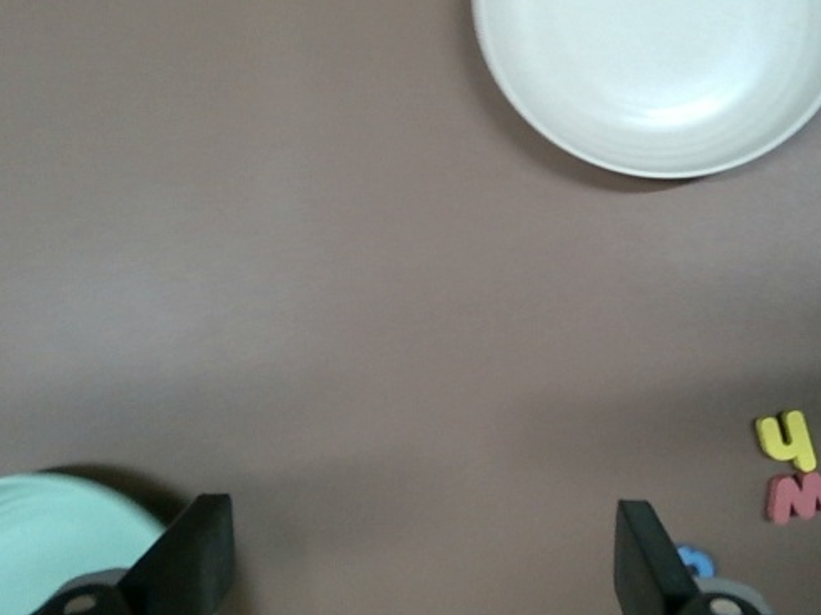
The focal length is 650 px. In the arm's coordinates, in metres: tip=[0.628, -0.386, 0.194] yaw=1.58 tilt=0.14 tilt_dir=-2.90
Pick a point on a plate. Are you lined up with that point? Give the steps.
Plate: at (667, 19)
Where the gripper would land: (460, 413)
Gap right in the picture ≈ 0.121 m
Gap up in the picture ≈ 0.217 m
Picture right, in the arm's axes = (cos(yaw), sin(yaw)) = (cos(1.58), sin(1.58)) = (-0.009, 1.000)
Picture up, in the arm's axes = (-sin(yaw), cos(yaw)) = (-1.000, -0.009)
Move = gap right × picture right + gap up × picture up = 0.121 × (-0.009, 1.000) + 0.217 × (-1.000, -0.009) = (-0.218, 0.119) m
Target = tip + move = (0.628, -0.386) + (-0.218, 0.119) = (0.410, -0.267) m
Length of the move = √((-0.218)² + 0.119²) = 0.248 m
Lined up (within 0.02 m)? 0.248 ≥ 0.02, so no
